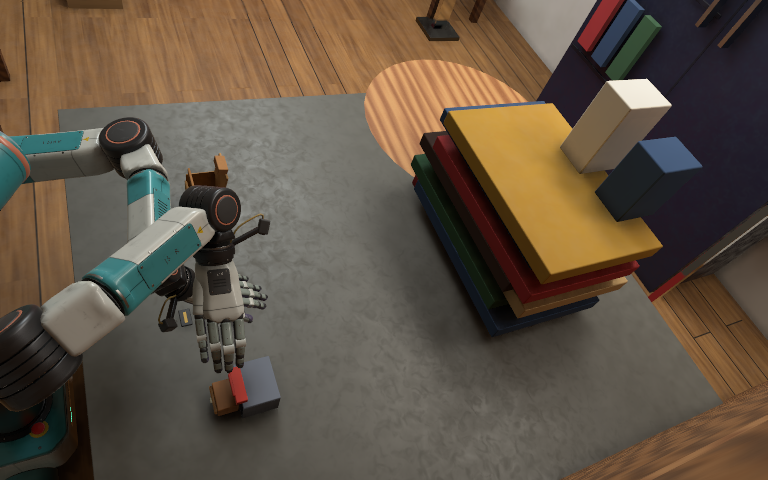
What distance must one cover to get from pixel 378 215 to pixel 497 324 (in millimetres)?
485

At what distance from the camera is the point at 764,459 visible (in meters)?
0.120

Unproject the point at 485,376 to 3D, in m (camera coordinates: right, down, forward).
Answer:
(0.262, 0.352, 1.346)

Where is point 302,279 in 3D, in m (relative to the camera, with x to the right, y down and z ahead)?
(-0.215, 0.104, 1.378)

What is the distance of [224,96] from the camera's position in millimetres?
2747

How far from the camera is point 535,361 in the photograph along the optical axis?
4.631ft

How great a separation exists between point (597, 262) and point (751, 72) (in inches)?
59.88

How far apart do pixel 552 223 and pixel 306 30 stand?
8.469 ft

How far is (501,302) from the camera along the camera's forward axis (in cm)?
135.1

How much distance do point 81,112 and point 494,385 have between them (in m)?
1.394

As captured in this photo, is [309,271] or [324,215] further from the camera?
[324,215]

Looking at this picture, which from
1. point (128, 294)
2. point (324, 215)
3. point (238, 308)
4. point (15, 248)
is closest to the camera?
point (128, 294)

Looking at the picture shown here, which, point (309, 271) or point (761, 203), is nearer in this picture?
point (309, 271)

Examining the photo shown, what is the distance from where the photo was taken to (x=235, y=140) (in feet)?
5.272

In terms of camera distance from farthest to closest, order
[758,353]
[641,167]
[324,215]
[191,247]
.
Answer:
[758,353]
[324,215]
[641,167]
[191,247]

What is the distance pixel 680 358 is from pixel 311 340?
1.094 m

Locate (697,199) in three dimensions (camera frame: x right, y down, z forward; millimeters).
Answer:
(1427, -184, 2374)

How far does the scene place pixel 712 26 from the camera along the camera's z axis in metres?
2.191

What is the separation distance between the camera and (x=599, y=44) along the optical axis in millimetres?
2651

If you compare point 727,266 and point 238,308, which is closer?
point 238,308

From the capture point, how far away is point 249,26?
3155 mm

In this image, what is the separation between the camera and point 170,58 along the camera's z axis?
281.3 cm

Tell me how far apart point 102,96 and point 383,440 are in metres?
2.240
